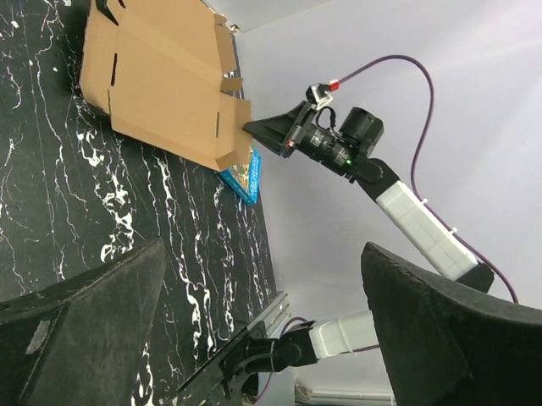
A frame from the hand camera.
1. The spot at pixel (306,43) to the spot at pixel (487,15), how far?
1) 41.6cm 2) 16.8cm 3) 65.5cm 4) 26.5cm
1) 41.6cm
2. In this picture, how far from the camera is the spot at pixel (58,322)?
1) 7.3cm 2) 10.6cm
1) 7.3cm
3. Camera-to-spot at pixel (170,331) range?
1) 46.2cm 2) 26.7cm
1) 46.2cm
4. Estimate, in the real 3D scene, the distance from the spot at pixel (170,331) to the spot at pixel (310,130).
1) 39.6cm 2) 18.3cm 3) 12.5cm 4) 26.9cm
1) 39.6cm
